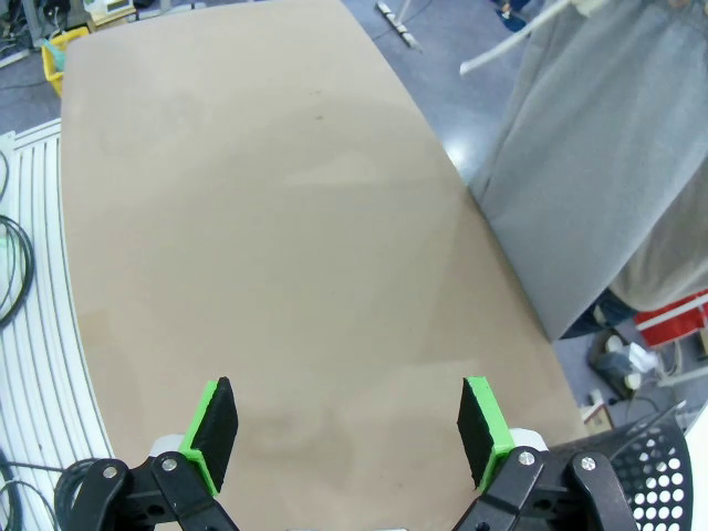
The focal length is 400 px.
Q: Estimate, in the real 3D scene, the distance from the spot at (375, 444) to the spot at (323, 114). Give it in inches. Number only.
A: 19.0
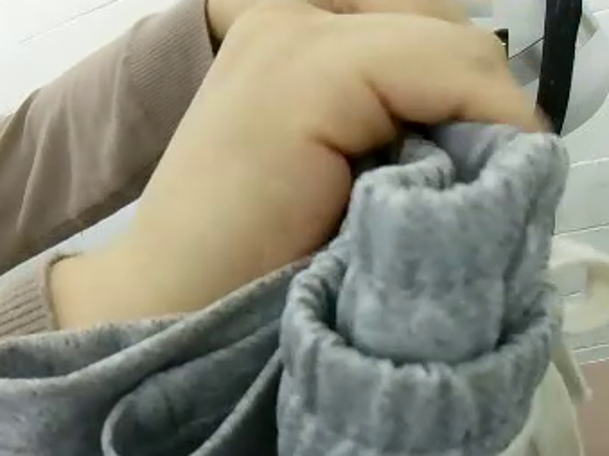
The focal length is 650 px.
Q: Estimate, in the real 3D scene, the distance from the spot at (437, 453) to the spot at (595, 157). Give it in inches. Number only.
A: 65.8
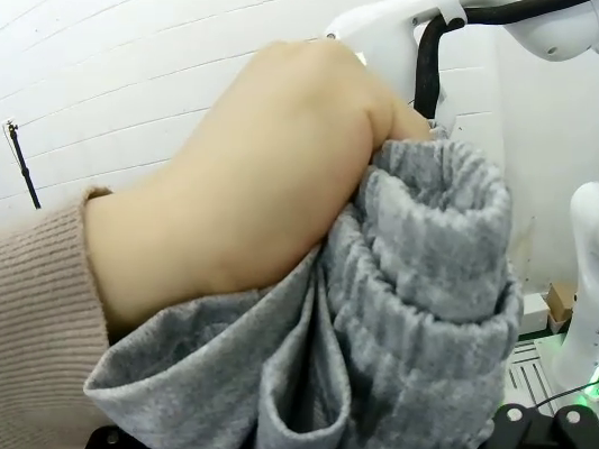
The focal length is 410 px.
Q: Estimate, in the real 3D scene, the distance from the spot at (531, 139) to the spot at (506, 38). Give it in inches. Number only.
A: 16.8
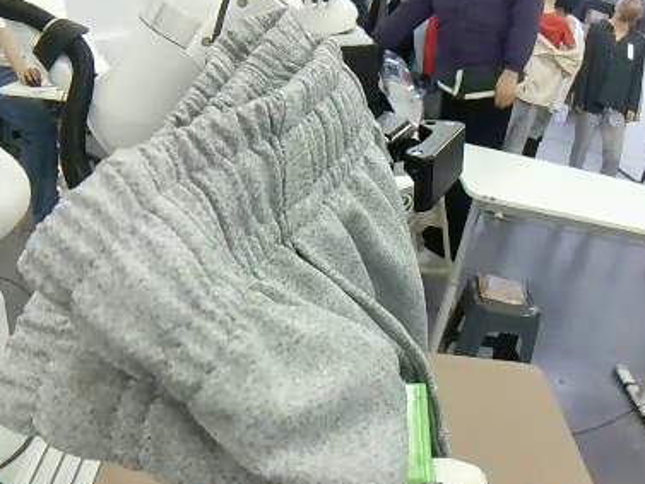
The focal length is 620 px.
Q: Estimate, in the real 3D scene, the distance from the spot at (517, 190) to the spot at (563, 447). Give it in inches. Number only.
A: 45.9
